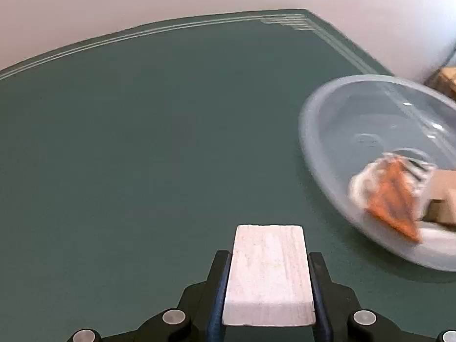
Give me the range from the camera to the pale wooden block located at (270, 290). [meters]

0.095 meters

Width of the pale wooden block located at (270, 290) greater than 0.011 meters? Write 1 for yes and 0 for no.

1

